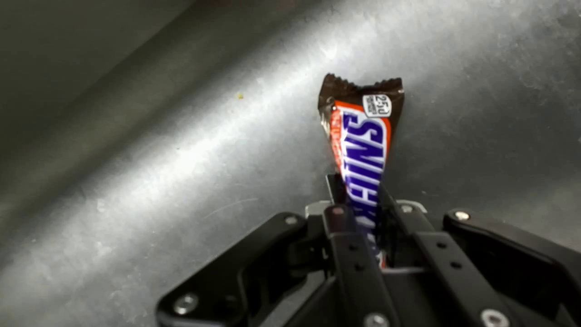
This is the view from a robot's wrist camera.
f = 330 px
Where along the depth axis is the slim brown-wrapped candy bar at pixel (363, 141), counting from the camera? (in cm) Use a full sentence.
The camera sees the slim brown-wrapped candy bar at pixel (363, 141) at a depth of 14.3cm.
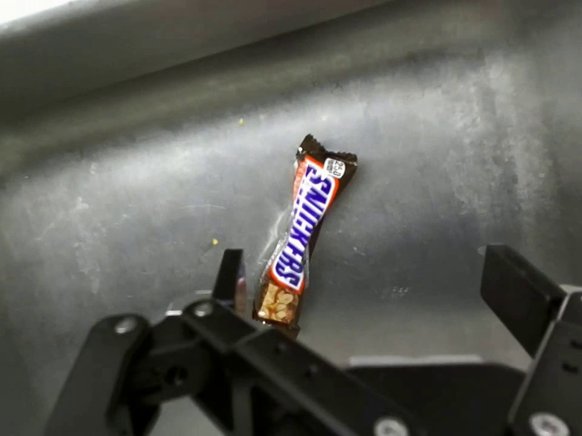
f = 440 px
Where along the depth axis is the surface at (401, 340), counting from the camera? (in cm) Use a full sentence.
The camera sees the surface at (401, 340) at a depth of 30.2cm.
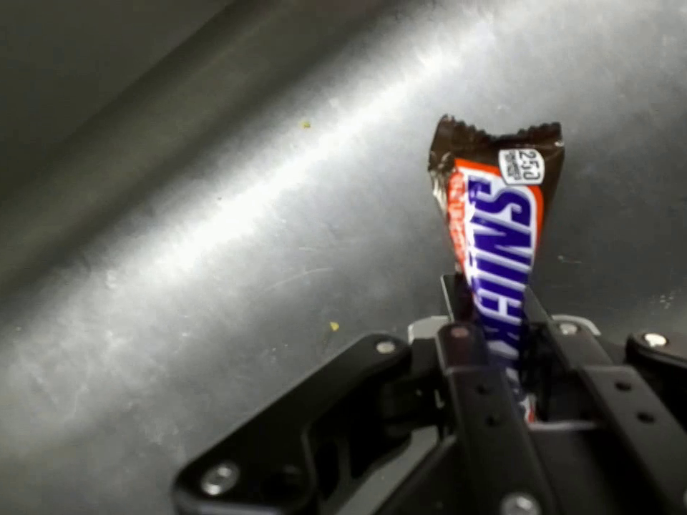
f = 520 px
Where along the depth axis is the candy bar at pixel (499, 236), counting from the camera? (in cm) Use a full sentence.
The camera sees the candy bar at pixel (499, 236) at a depth of 14.0cm.
